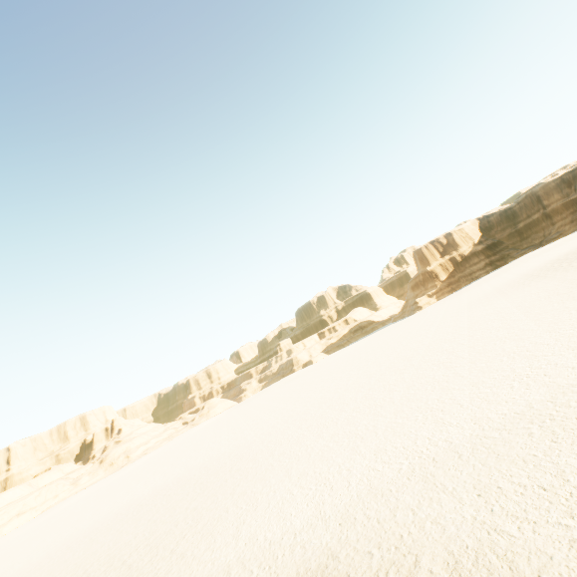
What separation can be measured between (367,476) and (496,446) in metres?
4.08

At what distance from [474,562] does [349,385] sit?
80.6 ft

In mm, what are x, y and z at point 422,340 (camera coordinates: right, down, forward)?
(13904, 5434, 33498)

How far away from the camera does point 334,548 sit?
7.88 metres

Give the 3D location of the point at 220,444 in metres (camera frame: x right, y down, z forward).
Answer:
(-7.33, 16.91, 34.73)

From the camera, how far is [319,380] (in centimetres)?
4736

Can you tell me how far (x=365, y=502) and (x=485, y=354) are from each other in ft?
38.4

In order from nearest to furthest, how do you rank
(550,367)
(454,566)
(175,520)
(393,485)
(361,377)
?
(454,566) → (393,485) → (550,367) → (175,520) → (361,377)

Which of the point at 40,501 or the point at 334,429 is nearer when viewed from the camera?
the point at 334,429

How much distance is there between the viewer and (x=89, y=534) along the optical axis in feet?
80.1

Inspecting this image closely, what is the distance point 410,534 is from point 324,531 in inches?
108

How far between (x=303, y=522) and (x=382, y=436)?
4.92 meters

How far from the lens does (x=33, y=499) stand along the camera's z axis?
7292cm

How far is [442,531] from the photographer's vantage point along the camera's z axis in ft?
21.7

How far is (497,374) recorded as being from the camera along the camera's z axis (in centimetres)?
1342

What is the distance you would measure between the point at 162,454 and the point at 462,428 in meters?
64.9

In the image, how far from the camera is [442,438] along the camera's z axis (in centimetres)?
1042

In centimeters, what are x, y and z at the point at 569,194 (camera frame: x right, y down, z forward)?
(6242, -2075, 7095)

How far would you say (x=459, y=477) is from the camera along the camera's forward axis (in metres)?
8.03

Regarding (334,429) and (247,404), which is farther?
(247,404)

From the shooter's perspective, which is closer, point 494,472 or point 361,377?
point 494,472

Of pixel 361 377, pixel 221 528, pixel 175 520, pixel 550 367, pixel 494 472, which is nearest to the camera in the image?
pixel 494 472

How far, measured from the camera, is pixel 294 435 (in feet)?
69.9
